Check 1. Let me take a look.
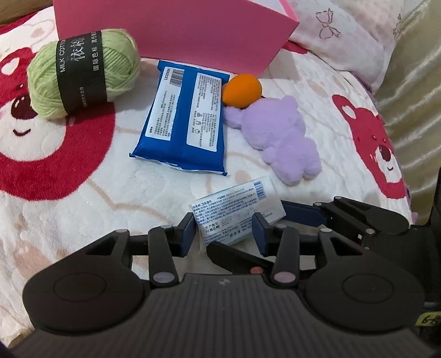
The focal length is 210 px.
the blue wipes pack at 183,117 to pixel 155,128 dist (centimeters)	2.9
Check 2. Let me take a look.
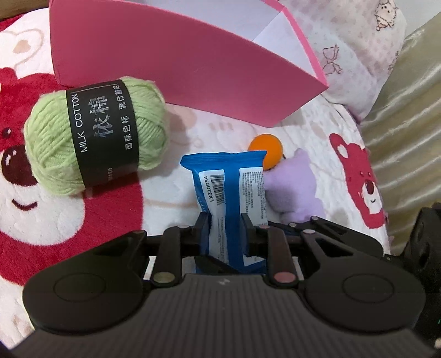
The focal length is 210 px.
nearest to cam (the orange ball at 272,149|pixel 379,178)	orange ball at 272,149
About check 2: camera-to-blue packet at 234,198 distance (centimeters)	15.8
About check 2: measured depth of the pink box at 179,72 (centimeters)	16.9
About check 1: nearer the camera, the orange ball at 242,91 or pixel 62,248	pixel 62,248
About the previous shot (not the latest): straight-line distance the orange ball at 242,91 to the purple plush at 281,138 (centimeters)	6.5
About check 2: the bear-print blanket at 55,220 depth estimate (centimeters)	11.7
